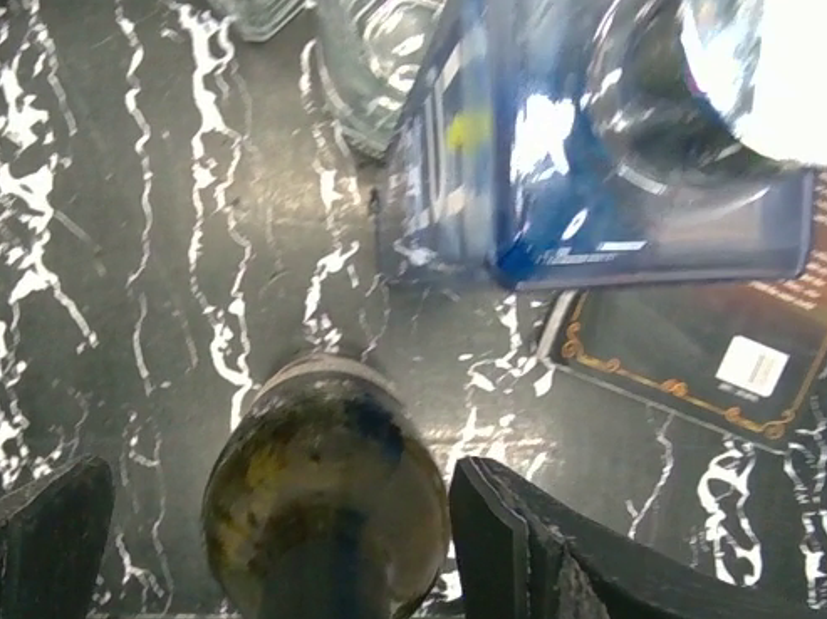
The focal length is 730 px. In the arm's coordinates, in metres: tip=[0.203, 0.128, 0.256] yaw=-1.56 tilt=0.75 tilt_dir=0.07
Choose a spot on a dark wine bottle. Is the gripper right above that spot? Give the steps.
Dark wine bottle: at (326, 495)
Spot straight below the gripper: (298, 429)
Offset right in the image ≈ 0.008 m
Offset up in the image ≈ -0.014 m
Image right, in the arm's axes = (cos(yaw), sin(yaw)) = (cos(-1.56), sin(-1.56)) = (0.011, -1.000)
Image up, in the arm's axes = (-sin(yaw), cos(yaw)) = (1.000, 0.011)
Move = offset right × image right + offset up × image up = 0.008 × (0.011, -1.000) + (-0.014) × (1.000, 0.011) = (-0.014, -0.008) m
Goal = tip + move = (0.203, 0.128) + (-0.014, -0.008) = (0.189, 0.120) m
Distance to move = √((-0.014)² + (-0.008)²) = 0.016 m
Lined up (within 0.02 m)? 0.016 < 0.02, so yes
